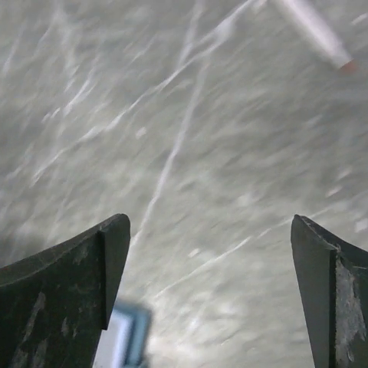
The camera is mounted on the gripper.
how far the white stick at pixel (316, 31) from gripper fingers
Options: 28.6 centimetres | 18.1 centimetres | 45.1 centimetres
18.1 centimetres
